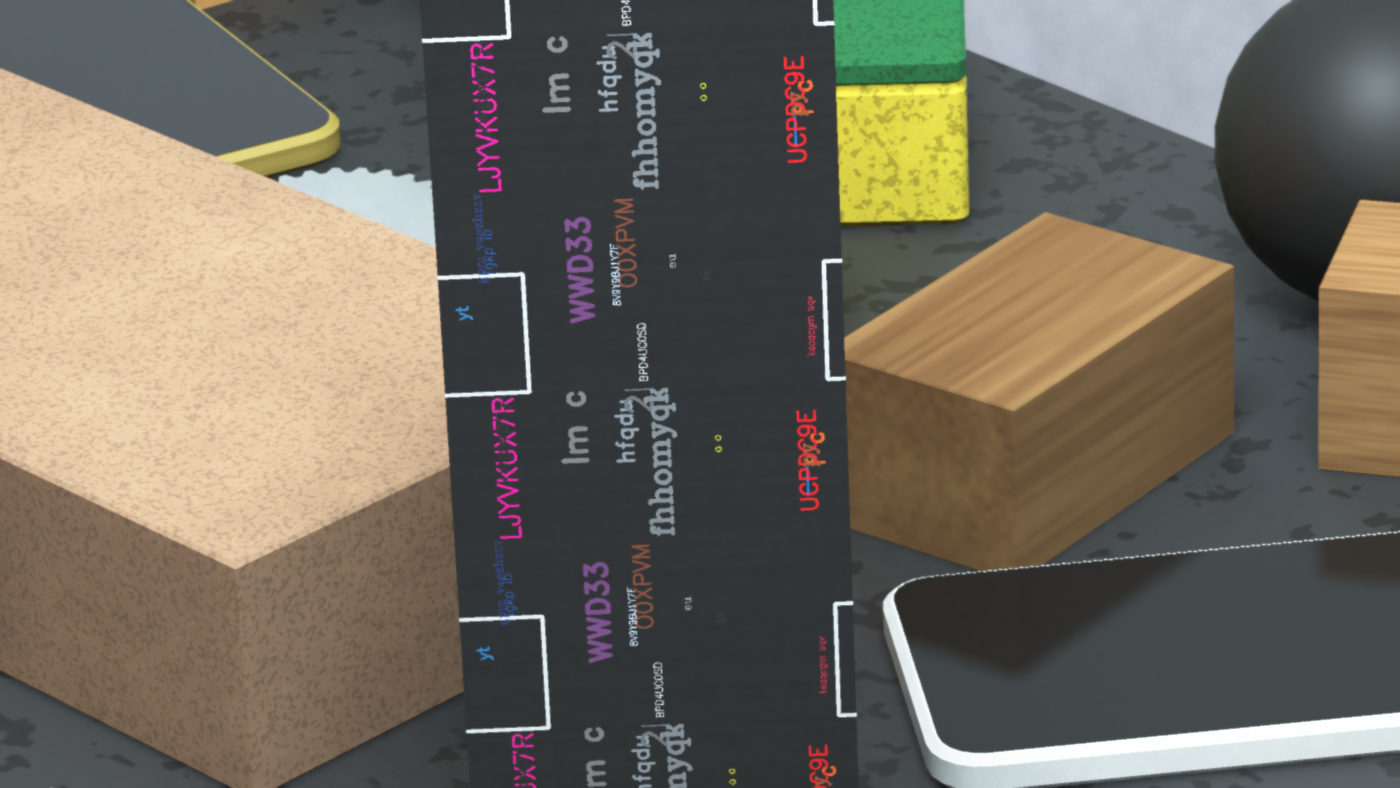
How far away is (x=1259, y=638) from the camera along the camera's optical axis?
118.5 centimetres

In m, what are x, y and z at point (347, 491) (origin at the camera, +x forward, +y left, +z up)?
(1.164, 0.064, -0.018)

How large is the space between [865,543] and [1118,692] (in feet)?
0.292

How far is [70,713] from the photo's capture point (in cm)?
119.4

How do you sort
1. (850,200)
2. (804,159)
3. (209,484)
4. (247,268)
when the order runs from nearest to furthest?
1. (804,159)
2. (209,484)
3. (247,268)
4. (850,200)

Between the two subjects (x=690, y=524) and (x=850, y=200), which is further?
(x=850, y=200)

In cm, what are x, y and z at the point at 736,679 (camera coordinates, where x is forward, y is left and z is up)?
(107.8, -0.6, -4.8)

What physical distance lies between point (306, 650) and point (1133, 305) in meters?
0.189

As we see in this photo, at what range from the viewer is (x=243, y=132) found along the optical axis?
140.7 cm

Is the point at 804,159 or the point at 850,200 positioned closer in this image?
the point at 804,159

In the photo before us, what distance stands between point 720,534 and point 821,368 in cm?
3.5

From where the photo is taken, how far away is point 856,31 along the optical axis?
1365mm

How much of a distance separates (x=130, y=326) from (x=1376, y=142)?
0.253m

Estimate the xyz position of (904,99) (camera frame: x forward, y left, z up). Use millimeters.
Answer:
(1355, -43, 62)

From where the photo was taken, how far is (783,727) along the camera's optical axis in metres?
1.082

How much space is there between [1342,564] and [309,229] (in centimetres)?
21.6

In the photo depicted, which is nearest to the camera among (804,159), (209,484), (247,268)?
(804,159)

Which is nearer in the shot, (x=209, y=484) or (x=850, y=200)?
(x=209, y=484)

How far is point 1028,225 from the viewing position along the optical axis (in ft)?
4.200

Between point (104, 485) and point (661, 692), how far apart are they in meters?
0.141

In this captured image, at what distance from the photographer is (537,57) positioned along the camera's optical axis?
1026 mm

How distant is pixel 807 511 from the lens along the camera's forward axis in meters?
1.064

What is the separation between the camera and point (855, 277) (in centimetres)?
134.8
